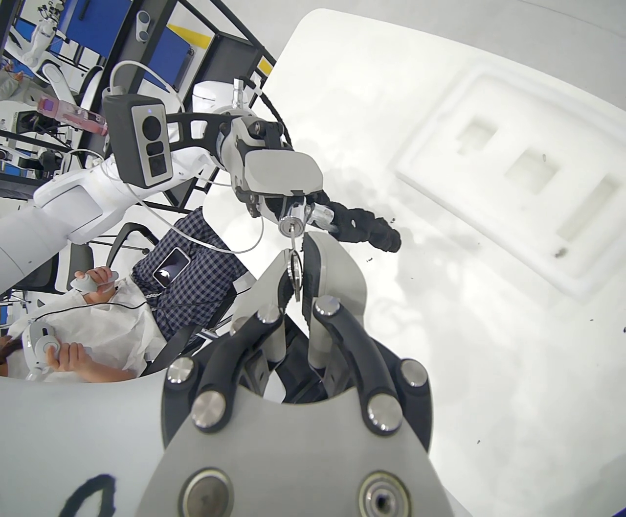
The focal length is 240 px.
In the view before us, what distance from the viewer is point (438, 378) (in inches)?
14.50

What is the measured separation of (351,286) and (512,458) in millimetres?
470

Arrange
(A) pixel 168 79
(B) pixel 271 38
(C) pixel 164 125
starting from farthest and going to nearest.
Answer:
(A) pixel 168 79 > (B) pixel 271 38 > (C) pixel 164 125

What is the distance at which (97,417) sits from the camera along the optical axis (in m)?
0.27

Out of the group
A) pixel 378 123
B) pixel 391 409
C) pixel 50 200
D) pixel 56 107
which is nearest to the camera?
pixel 391 409

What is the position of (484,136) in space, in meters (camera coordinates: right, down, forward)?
(0.267, -0.165, 0.328)

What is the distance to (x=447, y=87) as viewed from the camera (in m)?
0.37

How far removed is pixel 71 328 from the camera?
2.269 ft

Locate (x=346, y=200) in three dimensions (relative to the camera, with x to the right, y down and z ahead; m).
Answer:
(0.080, -0.094, 0.465)

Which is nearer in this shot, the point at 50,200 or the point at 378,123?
the point at 50,200

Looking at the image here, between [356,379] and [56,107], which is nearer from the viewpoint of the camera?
[356,379]

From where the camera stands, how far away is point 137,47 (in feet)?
2.33

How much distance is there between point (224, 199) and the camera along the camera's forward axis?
25.16 inches

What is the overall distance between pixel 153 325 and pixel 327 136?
0.79 m

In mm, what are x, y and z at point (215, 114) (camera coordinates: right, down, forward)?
(-95, -142, 243)

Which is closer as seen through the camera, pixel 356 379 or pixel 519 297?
pixel 356 379

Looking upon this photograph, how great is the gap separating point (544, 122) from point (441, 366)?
392mm

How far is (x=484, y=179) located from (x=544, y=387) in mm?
312

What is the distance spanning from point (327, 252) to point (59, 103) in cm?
112.3

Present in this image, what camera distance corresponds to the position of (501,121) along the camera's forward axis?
31.8 cm

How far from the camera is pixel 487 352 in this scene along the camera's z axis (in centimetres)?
33.7

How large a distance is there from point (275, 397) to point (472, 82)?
65.3cm

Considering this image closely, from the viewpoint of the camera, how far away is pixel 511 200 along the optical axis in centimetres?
30.8
